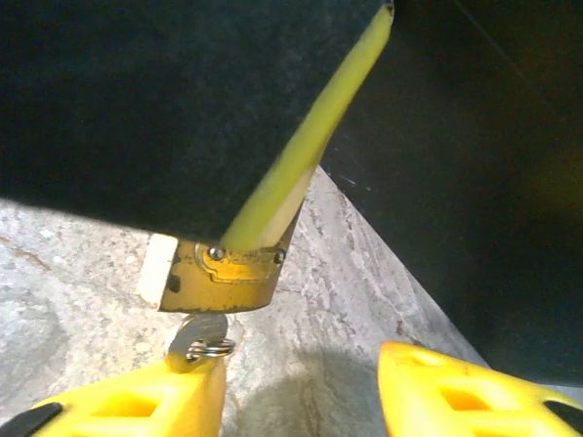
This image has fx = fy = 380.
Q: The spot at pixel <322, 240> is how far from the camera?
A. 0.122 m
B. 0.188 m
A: A. 0.122 m
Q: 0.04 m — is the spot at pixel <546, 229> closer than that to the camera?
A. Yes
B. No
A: B. No
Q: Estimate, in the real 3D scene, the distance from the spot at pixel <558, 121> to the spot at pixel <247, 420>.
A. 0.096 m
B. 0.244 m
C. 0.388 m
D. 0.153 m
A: A. 0.096 m
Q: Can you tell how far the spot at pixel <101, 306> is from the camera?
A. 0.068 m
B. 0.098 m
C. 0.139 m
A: B. 0.098 m
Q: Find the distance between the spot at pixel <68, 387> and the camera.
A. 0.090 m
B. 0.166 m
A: A. 0.090 m
